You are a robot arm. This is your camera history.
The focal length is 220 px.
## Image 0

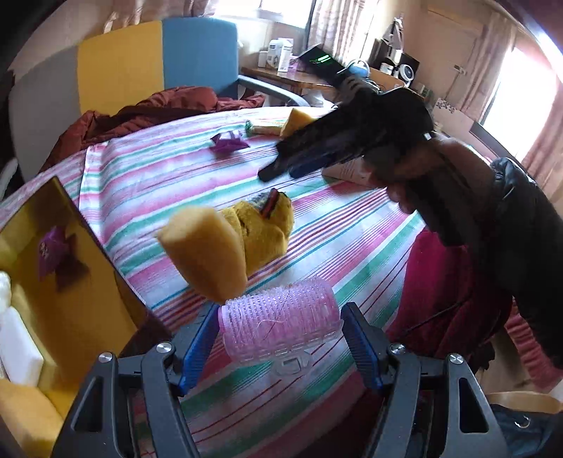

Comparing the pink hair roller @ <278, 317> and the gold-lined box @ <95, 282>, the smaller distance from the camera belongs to the pink hair roller.
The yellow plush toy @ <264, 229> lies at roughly 17 centimetres from the camera.
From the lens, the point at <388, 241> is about 25 centimetres away.
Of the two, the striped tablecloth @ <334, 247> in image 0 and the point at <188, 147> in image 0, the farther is the point at <188, 147> in image 0.
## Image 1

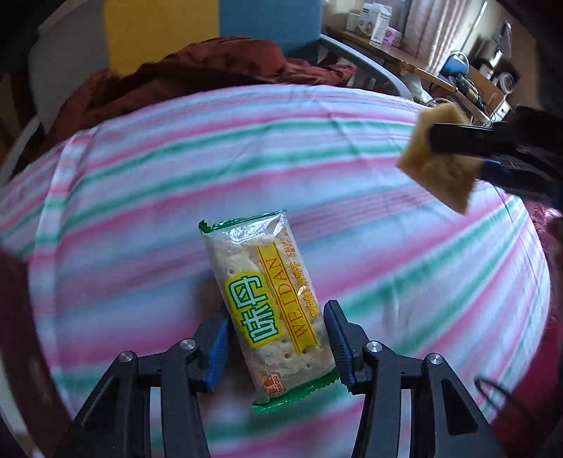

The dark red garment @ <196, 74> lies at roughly 25 centimetres from the camera.
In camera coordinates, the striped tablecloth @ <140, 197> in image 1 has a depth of 15 centimetres.
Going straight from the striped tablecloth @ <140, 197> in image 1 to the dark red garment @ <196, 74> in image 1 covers 26 centimetres.
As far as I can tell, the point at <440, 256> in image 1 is 17 centimetres from the camera.
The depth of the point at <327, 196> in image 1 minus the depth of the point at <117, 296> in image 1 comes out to 6 centimetres.
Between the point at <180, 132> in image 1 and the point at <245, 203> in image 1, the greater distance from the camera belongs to the point at <180, 132> in image 1.
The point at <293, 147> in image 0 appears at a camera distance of 15 centimetres.
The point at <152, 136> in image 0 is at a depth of 32 centimetres.
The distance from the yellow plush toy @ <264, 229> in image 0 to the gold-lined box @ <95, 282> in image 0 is 17 centimetres.
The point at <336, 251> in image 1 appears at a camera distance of 15 centimetres.
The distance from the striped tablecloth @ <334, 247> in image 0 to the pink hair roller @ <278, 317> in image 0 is 14 centimetres.
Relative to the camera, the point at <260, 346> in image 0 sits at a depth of 10 centimetres.
